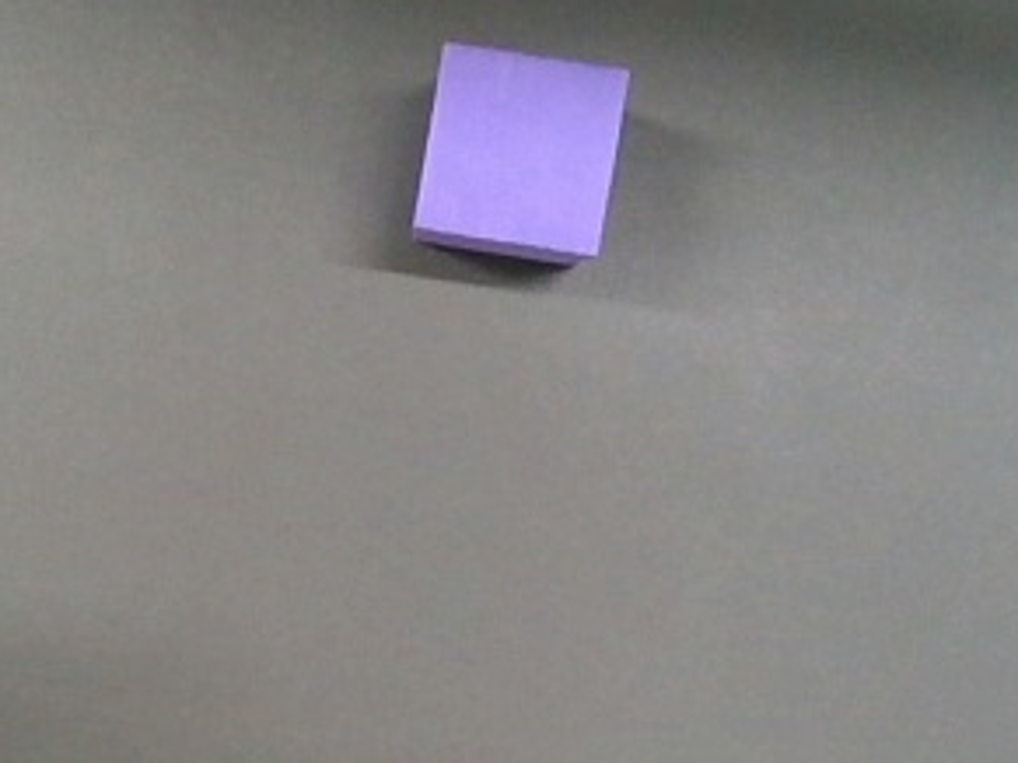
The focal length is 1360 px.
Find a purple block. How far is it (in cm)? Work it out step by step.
Position in the image: (522, 138)
Edges: (504, 252), (537, 59)
Span in the image = sqrt((537 - 504)^2 + (252 - 59)^2) = 196 px
Real span ≈ 6.1 cm
Distance = focal length * real span / span in the image = 1360 * 6.1 / 196 = 42.3 cm
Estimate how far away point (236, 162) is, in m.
0.502
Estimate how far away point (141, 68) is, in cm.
50.0
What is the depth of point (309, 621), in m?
0.526
